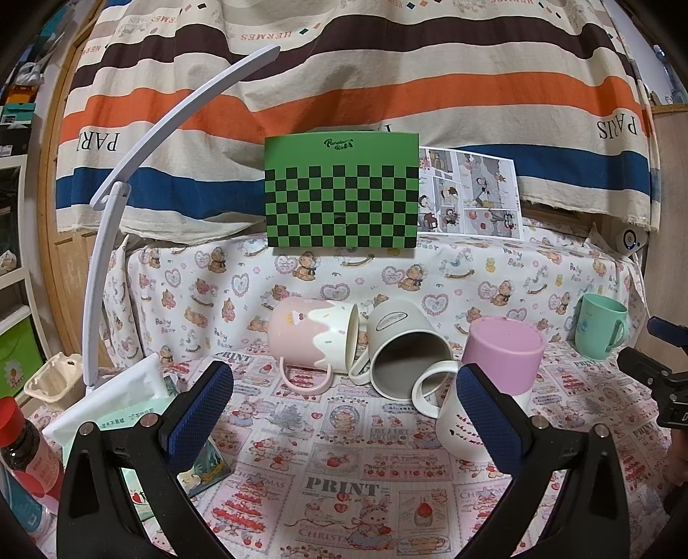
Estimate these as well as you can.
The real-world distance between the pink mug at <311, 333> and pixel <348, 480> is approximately 5.8 in.
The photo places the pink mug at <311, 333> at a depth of 10.5 in.
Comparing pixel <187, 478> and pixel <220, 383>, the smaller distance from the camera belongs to pixel <220, 383>.
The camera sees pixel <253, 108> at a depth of 12.0 in.
